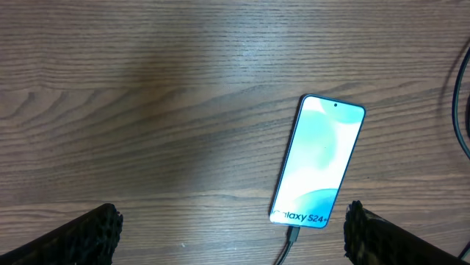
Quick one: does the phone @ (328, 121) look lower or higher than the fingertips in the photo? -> higher
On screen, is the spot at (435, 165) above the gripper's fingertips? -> yes
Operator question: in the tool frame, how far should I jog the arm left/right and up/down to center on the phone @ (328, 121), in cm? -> 10.3 right, then 3.2 down
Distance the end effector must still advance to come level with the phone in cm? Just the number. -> 17.0
